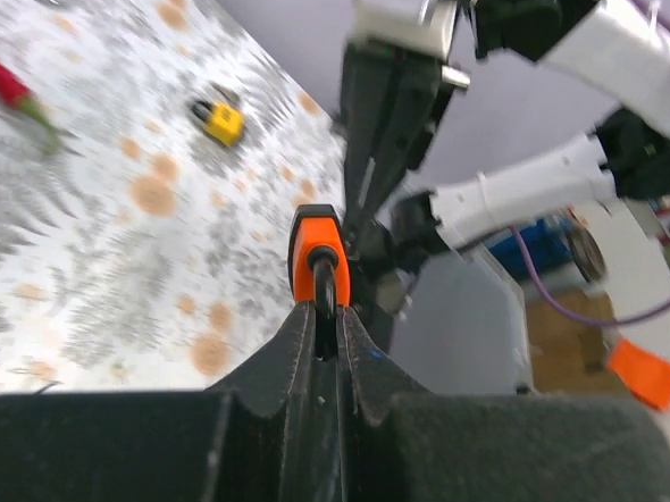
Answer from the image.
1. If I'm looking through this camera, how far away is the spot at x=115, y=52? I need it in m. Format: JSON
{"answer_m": 0.491}
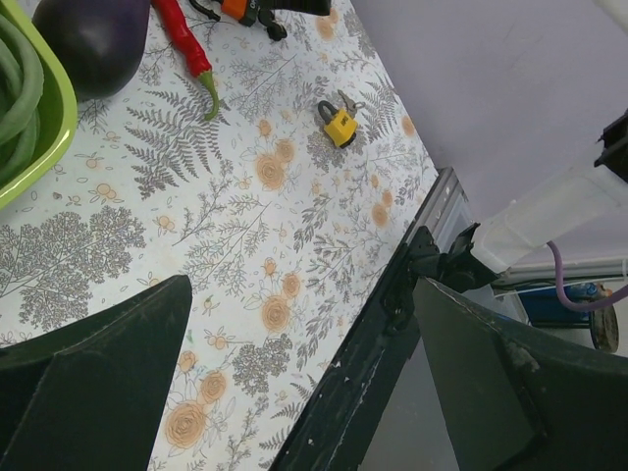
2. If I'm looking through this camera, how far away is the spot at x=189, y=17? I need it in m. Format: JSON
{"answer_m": 0.427}
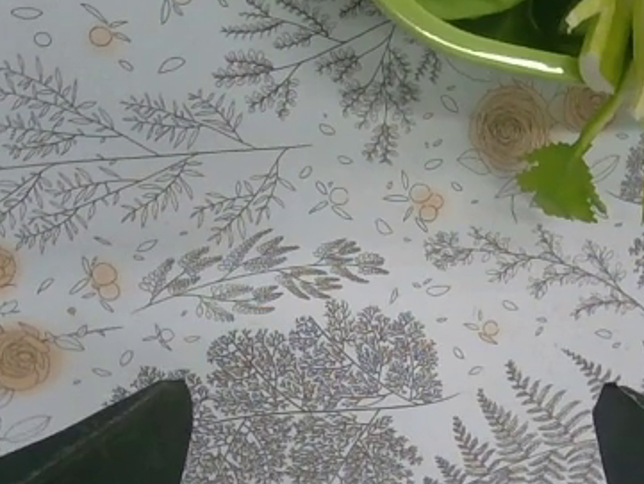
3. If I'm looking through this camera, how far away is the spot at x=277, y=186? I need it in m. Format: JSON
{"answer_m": 0.314}
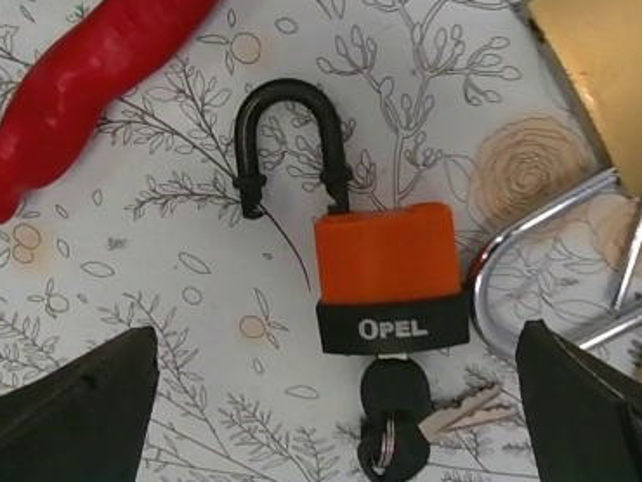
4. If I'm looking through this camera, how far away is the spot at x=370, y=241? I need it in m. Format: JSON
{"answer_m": 0.199}
